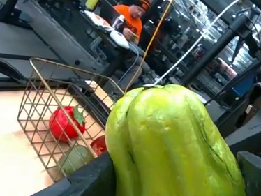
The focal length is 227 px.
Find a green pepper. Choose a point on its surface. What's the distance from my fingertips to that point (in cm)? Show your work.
Where the fingertips would meet: at (175, 164), depth ≈ 11.0 cm
Green pepper: at (173, 158), depth ≈ 8.5 cm
Ahead = object depth - fingertip depth = 8.5 - 11.0 = -2.5 cm
Right of the fingertips ≈ -0.3 cm
Down from the fingertips ≈ -0.7 cm
Distance = sqrt(ahead^2 + right^2 + down^2) = sqrt((-2.5)^2 + (-0.3)^2 + (-0.7)^2) = 2.6 cm
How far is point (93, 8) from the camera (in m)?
2.10
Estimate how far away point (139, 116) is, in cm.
8.7
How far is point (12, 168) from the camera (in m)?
0.34
